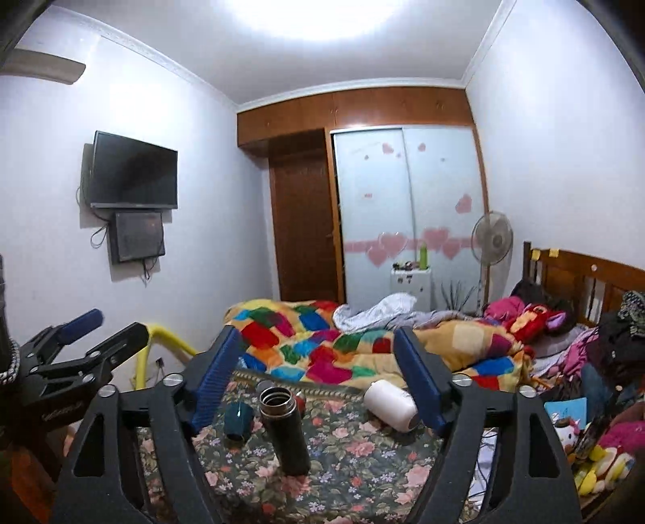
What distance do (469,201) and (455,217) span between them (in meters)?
0.235

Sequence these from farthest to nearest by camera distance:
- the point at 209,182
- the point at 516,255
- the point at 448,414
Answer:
the point at 209,182 → the point at 516,255 → the point at 448,414

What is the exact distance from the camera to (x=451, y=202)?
2.074 m

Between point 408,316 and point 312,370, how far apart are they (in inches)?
19.60

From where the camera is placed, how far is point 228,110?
2203mm

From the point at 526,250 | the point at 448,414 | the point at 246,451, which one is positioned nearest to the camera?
the point at 448,414

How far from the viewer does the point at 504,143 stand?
1399mm

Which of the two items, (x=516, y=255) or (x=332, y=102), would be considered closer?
(x=516, y=255)

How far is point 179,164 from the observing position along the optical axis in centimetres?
160.9

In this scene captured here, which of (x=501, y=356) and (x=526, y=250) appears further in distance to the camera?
(x=526, y=250)

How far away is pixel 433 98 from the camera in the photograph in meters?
1.897

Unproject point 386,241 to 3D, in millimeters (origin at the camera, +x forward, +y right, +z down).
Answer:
(2310, 681, -236)

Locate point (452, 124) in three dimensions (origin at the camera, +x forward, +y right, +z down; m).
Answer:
(1.911, 1.366, -1.417)

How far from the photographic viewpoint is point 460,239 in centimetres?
209.6

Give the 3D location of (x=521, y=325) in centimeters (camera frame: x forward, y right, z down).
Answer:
(82.1, 94.4, 27.2)

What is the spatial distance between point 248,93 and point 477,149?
95.06 inches

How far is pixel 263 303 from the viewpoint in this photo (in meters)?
1.333

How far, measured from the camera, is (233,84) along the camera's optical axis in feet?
6.059

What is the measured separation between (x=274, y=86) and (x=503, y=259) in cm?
274.3

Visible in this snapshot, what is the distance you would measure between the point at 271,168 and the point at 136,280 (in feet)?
7.755

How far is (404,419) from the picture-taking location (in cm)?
41.0

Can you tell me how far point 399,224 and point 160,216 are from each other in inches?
79.03

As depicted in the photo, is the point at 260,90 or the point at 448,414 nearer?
the point at 448,414
